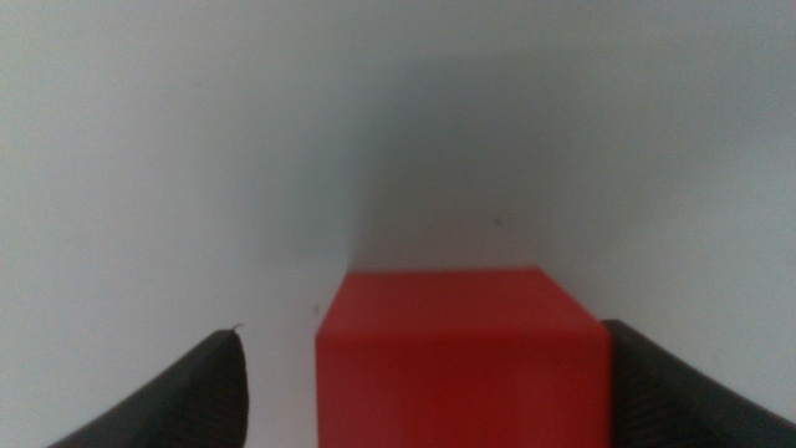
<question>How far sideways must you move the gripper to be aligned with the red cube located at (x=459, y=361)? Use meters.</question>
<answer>Roughly 0.006 m to the right for the red cube located at (x=459, y=361).</answer>
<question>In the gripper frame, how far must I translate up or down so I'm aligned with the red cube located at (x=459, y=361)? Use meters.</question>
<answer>Looks like 0.010 m up.</answer>
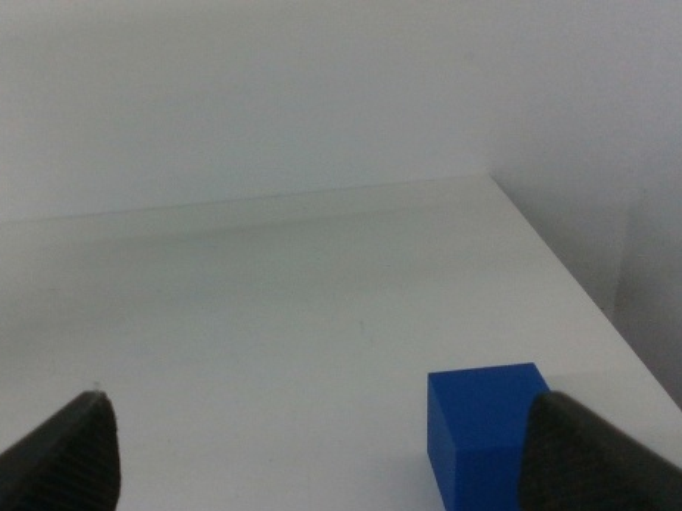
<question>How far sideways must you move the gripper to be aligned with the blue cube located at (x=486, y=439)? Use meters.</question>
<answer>Roughly 0.076 m to the right for the blue cube located at (x=486, y=439).</answer>
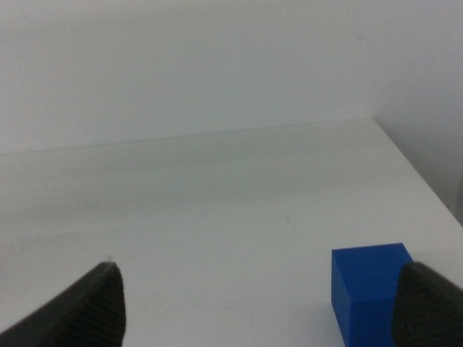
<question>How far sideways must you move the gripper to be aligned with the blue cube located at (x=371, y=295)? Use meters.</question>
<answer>Roughly 0.076 m to the right for the blue cube located at (x=371, y=295).</answer>
